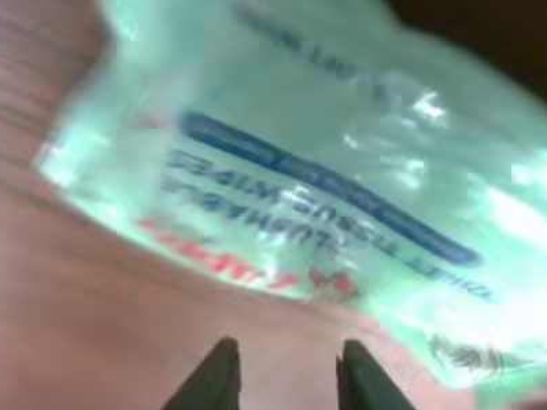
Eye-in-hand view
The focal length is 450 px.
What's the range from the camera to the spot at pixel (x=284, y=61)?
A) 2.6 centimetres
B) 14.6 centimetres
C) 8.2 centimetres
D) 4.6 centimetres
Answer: C)
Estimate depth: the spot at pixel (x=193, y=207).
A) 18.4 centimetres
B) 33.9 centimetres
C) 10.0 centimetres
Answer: C)
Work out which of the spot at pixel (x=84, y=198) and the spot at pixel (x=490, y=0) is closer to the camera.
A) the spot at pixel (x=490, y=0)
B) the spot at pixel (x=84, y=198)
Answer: A)
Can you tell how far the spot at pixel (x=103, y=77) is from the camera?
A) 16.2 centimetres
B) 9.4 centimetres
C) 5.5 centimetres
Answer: B)
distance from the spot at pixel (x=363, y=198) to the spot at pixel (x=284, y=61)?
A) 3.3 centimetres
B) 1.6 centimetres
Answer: A)
